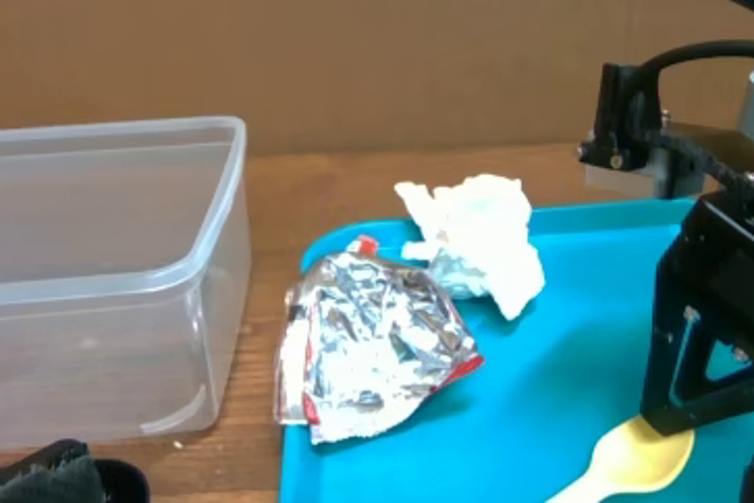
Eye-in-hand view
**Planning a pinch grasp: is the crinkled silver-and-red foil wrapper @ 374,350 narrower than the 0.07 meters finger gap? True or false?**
false

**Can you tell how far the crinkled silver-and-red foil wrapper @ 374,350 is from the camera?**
31.5 centimeters

